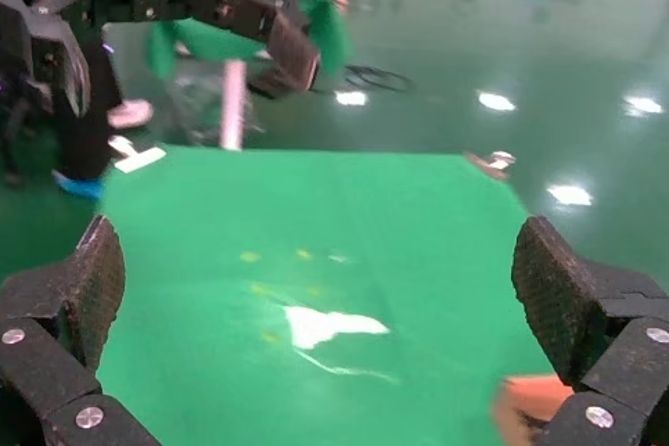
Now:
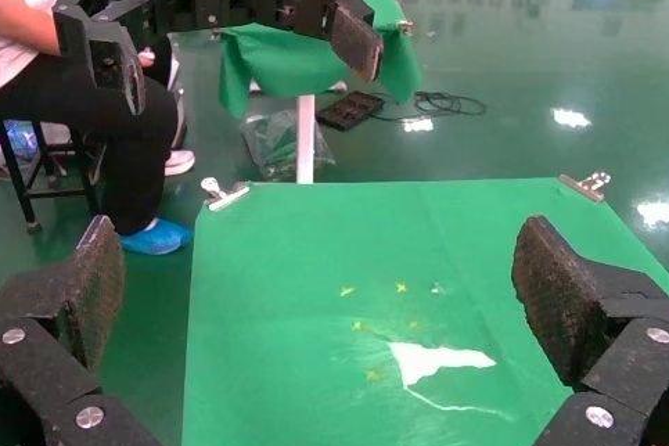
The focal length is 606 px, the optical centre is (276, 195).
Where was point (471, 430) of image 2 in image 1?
[358, 392]
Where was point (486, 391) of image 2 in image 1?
[376, 356]
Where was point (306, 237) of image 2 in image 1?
[215, 201]
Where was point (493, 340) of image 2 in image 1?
[387, 307]
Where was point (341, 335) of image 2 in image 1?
[239, 299]
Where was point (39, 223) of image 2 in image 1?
out of view
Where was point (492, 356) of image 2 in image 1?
[385, 323]
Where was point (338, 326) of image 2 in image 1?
[238, 289]
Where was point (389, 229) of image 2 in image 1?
[299, 197]
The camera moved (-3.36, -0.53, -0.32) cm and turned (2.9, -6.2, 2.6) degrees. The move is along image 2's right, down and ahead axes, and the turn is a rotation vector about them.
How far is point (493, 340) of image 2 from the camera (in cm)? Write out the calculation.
In image 1: (387, 307)
Lens distortion: small
With the camera's turn undone = (387, 307) rotated by (-2.9, 6.2, -2.6) degrees = (464, 336)
Parallax in x = 464 - 493 = -29 px
Pixels from centre = 464 - 276 = 188 px
Depth = (focal length × move right - pixels from centre × move ahead) / parallax = (606 × (-3.36) - 188 × (-0.32)) / (-29) = (-2036.16 - (-60.16)) / (-29) = -1976 / (-29) = 68.1 cm
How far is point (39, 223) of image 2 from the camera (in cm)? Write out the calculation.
In image 1: out of view, so can't triangulate
Depth by eye ≈ 191.5 cm
